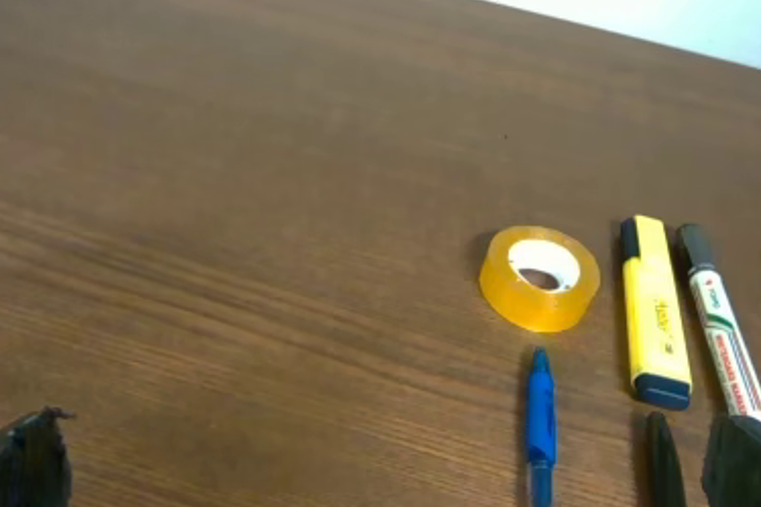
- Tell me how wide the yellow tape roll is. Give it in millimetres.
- 52 mm
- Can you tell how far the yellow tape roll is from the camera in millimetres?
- 331 mm
